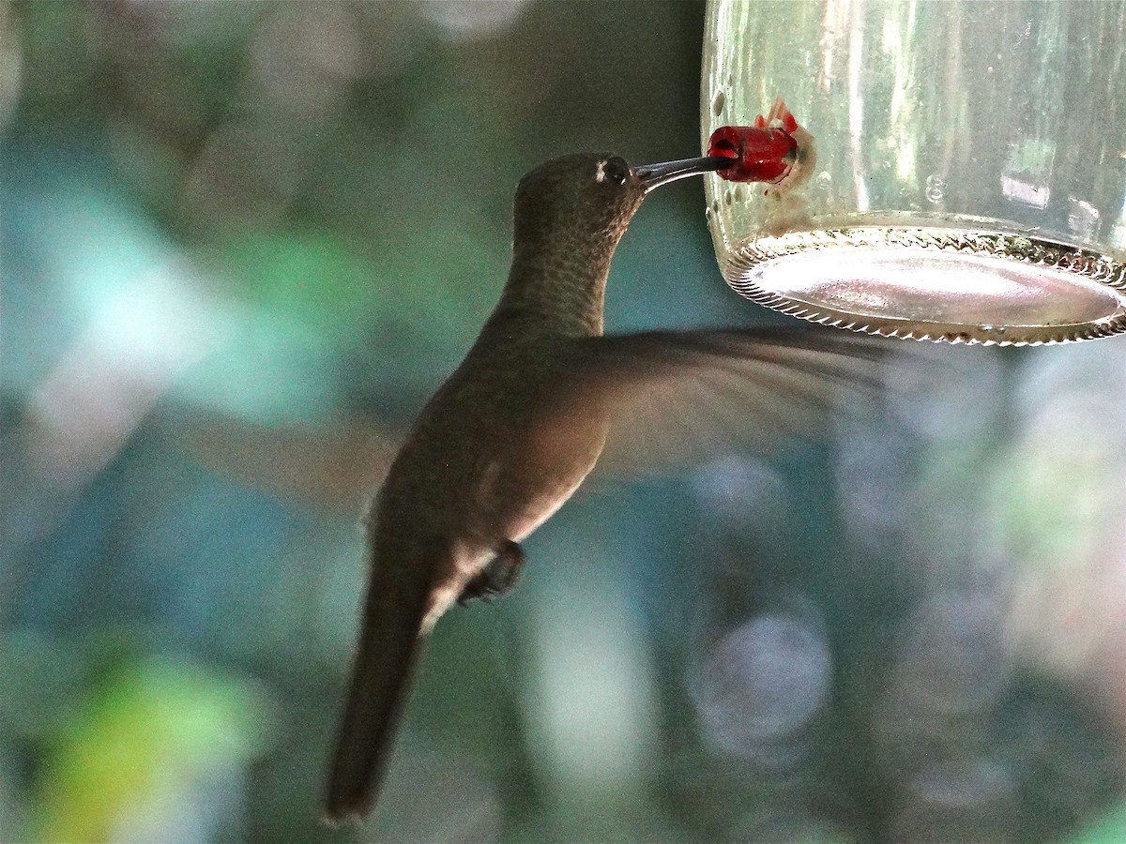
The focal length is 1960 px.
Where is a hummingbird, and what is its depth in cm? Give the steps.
Position in the image: (546, 428)
Edges: (326, 815), (731, 162)
Apparent span = √((731 − 326)² + (815 − 162)²) = 768 px
Real span ≈ 11.2 cm
Depth = focal length × real span ÷ apparent span = 1960 × 11.2 ÷ 768 = 28.6 cm
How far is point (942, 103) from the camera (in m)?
0.263
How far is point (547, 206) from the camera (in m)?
0.292
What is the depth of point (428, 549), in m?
0.290
